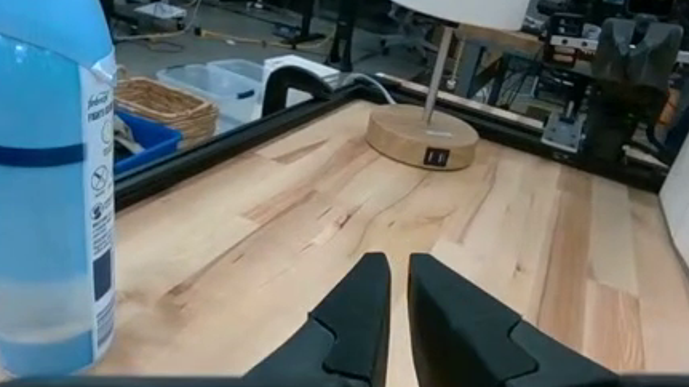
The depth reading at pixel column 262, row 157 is 22.0 inches.
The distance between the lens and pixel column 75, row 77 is 8.0 inches.
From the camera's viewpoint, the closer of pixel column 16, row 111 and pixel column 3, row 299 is pixel column 16, row 111.
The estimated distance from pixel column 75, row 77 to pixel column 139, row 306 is 7.2 inches.
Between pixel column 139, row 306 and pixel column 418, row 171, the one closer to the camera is pixel column 139, row 306.
